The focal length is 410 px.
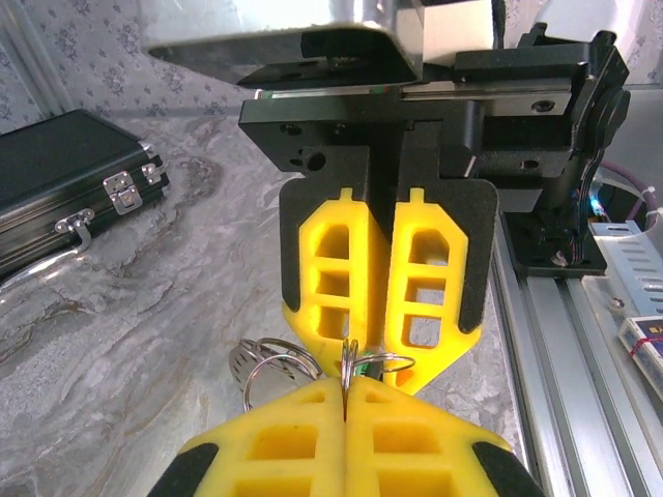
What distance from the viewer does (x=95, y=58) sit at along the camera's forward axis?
0.694 m

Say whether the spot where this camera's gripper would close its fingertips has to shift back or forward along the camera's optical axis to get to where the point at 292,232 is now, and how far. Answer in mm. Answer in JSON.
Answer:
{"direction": "forward", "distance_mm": 27}

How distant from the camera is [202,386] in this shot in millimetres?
276

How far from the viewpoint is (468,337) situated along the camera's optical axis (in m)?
0.107

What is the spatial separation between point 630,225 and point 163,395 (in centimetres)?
41.4

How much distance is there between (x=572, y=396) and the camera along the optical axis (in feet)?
0.823

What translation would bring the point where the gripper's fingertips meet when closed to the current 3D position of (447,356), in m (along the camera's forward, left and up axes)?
(0.016, -0.028, 0.006)

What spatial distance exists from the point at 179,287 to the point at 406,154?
0.293 m

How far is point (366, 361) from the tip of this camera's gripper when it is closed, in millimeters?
18

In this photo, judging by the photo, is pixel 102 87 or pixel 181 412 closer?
pixel 181 412

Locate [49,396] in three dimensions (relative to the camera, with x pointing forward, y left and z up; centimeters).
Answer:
(27.9, 20.0, -10.2)

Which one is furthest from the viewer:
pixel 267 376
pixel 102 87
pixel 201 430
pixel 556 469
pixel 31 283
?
pixel 102 87

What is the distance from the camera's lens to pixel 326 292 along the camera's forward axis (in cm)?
12.4

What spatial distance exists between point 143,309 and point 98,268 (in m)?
0.082

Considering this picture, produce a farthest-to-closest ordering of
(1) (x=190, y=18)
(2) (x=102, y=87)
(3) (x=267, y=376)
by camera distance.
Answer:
(2) (x=102, y=87), (3) (x=267, y=376), (1) (x=190, y=18)

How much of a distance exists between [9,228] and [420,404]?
16.05 inches

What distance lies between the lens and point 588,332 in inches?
11.20

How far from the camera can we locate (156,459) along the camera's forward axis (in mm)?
241

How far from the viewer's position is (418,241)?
111mm

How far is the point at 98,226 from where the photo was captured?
404 millimetres

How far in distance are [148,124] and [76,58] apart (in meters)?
0.221

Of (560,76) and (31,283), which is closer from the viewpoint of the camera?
(560,76)

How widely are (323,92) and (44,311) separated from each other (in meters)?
0.345

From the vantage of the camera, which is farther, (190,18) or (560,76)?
(560,76)

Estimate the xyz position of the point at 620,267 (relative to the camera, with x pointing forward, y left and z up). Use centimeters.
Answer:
(32.7, -23.1, -1.5)

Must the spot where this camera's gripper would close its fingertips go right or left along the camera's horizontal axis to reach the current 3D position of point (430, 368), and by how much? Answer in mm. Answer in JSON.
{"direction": "right", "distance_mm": 24}

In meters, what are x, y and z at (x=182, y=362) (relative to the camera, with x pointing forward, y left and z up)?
(0.292, 0.111, -0.082)
